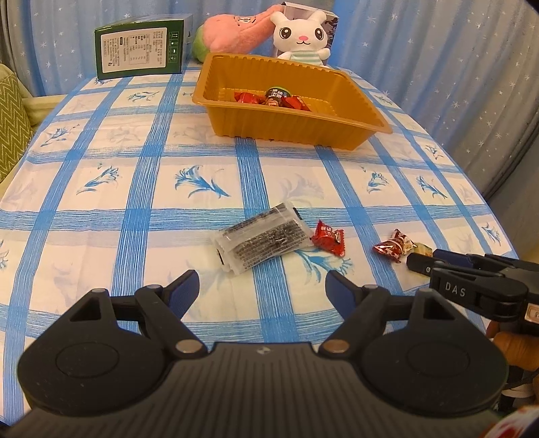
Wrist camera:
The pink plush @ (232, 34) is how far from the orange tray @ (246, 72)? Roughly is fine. 7 in
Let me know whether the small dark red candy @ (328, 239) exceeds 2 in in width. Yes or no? No
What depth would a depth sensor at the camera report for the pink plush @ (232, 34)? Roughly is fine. 18 in
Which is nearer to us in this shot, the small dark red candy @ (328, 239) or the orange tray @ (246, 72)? The small dark red candy
